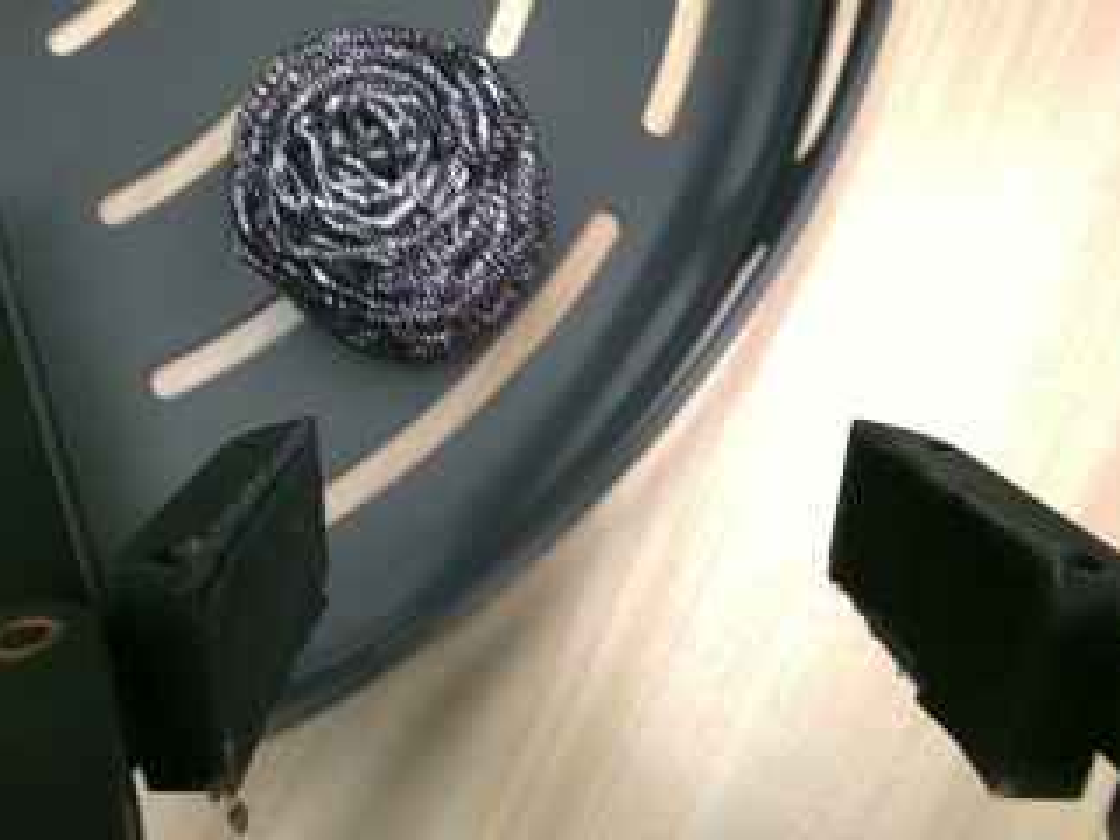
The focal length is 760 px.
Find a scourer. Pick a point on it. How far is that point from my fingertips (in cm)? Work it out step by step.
Where the fingertips would meet: at (579, 470), depth ≈ 11.4 cm
Scourer: at (390, 190), depth ≈ 12.9 cm
Forward = object depth - fingertip depth = 12.9 - 11.4 = 1.5 cm
Right of the fingertips ≈ -3.1 cm
Down from the fingertips ≈ -4.6 cm
Total distance = √(forward² + right² + down²) = √(1.5² + (-3.1)² + (-4.6)²) = 5.7 cm
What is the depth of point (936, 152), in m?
0.179
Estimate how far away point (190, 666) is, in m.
0.067
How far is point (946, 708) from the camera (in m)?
0.080
